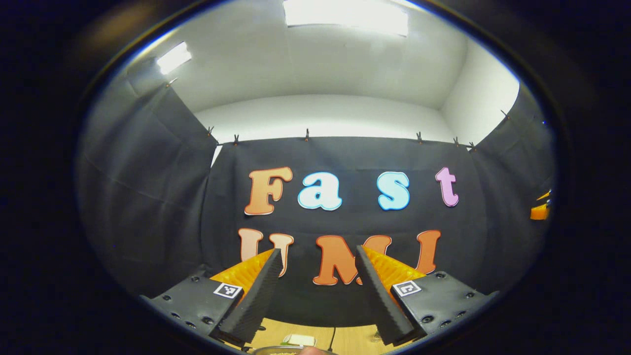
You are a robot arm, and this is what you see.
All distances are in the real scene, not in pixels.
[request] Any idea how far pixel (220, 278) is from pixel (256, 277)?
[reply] 2.5 cm
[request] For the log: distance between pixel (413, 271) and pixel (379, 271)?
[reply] 2.3 cm
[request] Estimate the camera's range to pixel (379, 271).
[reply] 7.9 cm
